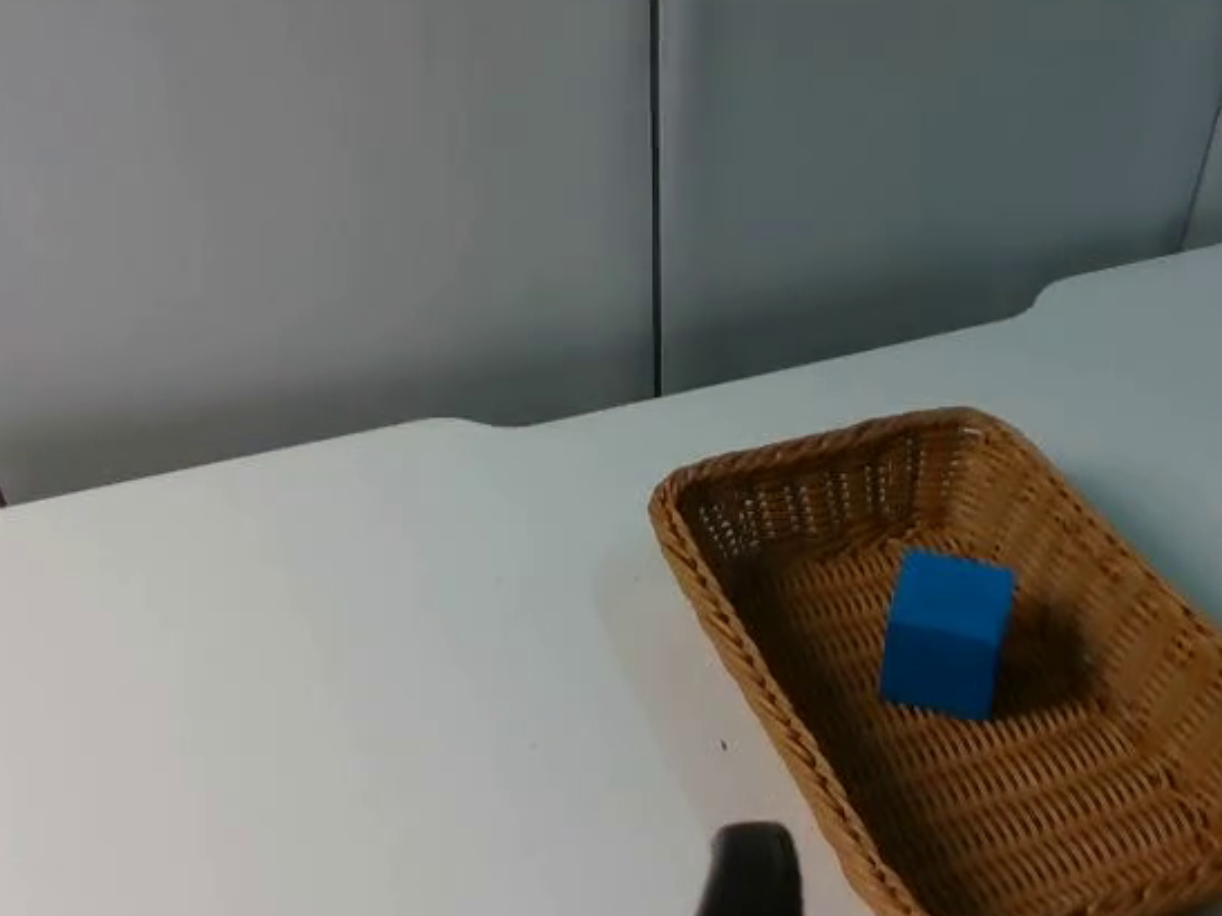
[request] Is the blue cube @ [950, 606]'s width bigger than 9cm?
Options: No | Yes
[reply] No
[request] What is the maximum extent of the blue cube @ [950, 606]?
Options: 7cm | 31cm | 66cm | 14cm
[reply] 7cm
